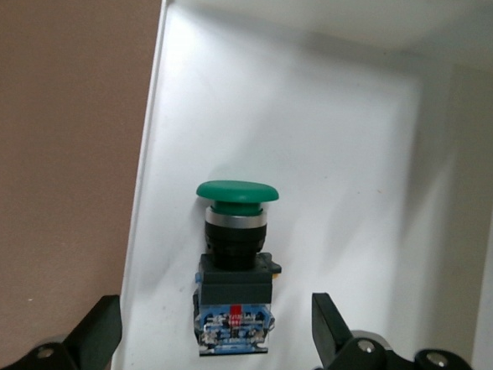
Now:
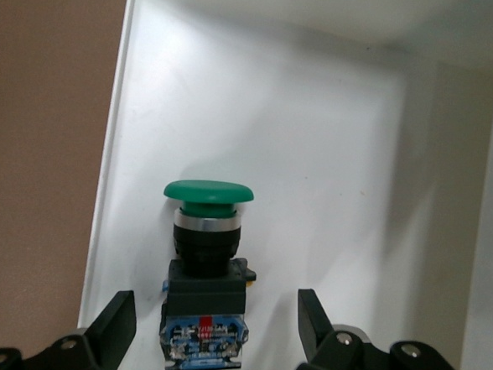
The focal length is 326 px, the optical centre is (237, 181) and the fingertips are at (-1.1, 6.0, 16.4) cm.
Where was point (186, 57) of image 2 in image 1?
[213, 66]
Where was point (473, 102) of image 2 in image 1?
[488, 103]
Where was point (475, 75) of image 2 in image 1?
[491, 76]
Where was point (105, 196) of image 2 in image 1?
[141, 196]
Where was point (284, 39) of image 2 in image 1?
[303, 47]
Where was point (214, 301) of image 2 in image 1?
[243, 292]
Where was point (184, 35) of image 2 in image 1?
[212, 45]
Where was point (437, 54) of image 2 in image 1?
[453, 59]
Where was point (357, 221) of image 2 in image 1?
[374, 217]
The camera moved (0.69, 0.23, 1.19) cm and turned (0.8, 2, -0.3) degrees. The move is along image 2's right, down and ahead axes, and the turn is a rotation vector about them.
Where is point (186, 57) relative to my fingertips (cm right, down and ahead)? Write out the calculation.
Same point in image 1: (213, 66)
Lens distortion: small
Without the rotation = (213, 66) rotated by (-0.8, -2, 0.3) degrees = (202, 71)
Disparity in x = 202 − 186 = 16 px
Pixels from centre = 202 − 237 = -35 px
Depth = (focal length × move right − pixels from centre × move ahead) ÷ disparity = (326 × 0.69 − (-35) × 1.19) ÷ 16 = (224.94 − (-41.65)) ÷ 16 = 266.59 ÷ 16 = 16.7 cm
Right of the camera = (x − centre x) × depth ÷ focal length = (186 − 237) × 16.7 ÷ 326 = -2.6 cm
Down from the camera = (y − centre y) × depth ÷ focal length = (57 − 181) × 16.7 ÷ 326 = -6.4 cm
From the fingertips = (right, down, depth) − fingertips = (-2.6, -6.4, 16.7) − (-1.1, 6.0, 16.4) = (-1.5, -12.4, 0.3) cm
Is that point where the fingertips would close? no
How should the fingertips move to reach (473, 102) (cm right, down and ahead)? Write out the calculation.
Same point in image 1: (488, 103)
Lens distortion: small
Without the rotation = (488, 103) rotated by (-0.8, -2, 0.3) degrees = (470, 111)
Disparity in y = 111 − 102 = 9 px, too small to triangulate
Depth ≈ 18.4 cm
Right of the camera ≈ 13.5 cm
Down from the camera ≈ -4.5 cm
From the fingertips = (right, down, depth) − fingertips = (13.5, -4.5, 18.4) − (-1.1, 6.0, 16.4) = (14.6, -10.5, 2.0) cm
Is that point where the fingertips would close? no
